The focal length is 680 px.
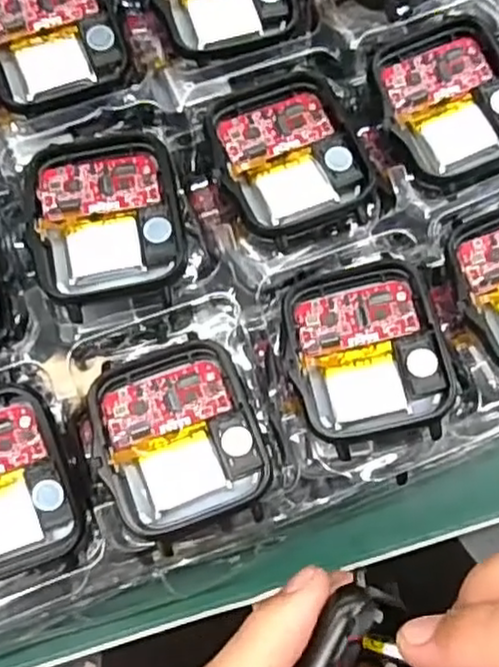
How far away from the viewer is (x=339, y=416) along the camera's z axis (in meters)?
0.17

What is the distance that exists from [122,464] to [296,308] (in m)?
0.06

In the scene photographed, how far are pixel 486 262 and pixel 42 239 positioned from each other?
11.3cm

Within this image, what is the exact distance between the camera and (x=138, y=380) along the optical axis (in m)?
0.17

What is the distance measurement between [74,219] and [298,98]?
7.0cm

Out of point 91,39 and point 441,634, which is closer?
point 441,634

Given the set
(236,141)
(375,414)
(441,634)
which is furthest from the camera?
(236,141)

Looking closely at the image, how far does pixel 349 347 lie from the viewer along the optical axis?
0.560 ft

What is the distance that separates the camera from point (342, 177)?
18.2cm

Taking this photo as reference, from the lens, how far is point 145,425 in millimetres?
165

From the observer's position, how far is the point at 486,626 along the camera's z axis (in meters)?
0.14

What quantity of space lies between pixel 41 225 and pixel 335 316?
0.08 m

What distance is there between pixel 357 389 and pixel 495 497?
0.284ft

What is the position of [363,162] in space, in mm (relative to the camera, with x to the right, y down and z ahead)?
(30, -45, 182)

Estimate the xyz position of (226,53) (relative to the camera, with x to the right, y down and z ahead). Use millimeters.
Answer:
(-6, -77, 193)

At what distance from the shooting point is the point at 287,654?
0.15m

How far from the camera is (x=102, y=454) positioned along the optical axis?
15.9cm

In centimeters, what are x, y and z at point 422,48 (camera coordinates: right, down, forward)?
(4.9, -7.9, 19.4)

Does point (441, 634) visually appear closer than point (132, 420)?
Yes

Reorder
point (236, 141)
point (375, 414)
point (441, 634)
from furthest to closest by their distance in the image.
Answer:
point (236, 141)
point (375, 414)
point (441, 634)

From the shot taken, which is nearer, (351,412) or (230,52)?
(351,412)

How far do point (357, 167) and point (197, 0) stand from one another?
6.6cm

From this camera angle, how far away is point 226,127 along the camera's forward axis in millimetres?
186
